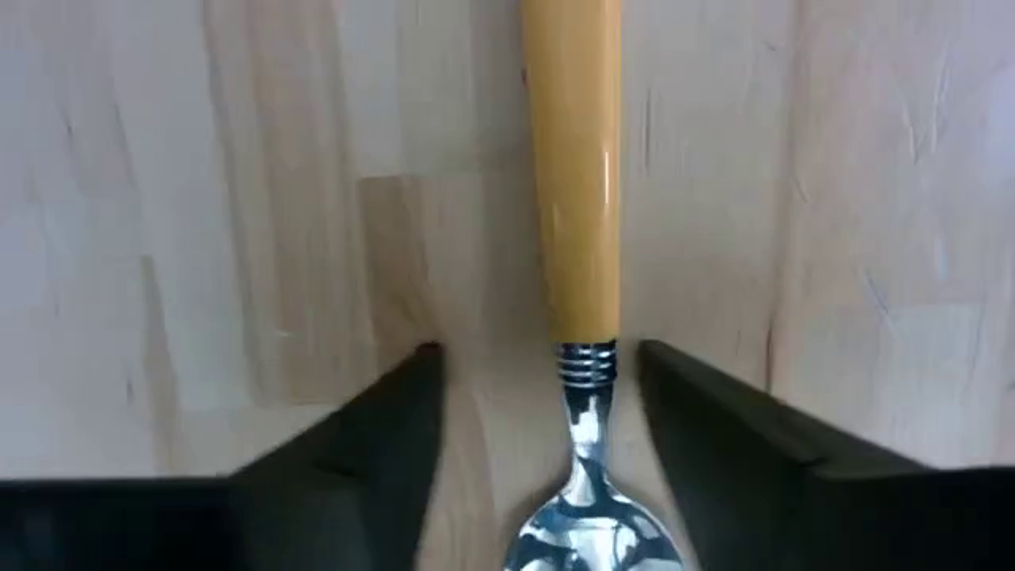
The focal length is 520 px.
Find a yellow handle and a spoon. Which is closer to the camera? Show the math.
Yellow handle: at (573, 26), depth ≈ 8.2 cm
Spoon: at (590, 532), depth ≈ 10.4 cm
Compare the depths: 8.2 < 10.4
Closer: yellow handle
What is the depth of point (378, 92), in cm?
9.3
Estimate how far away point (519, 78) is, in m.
0.09
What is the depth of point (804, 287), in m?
0.10
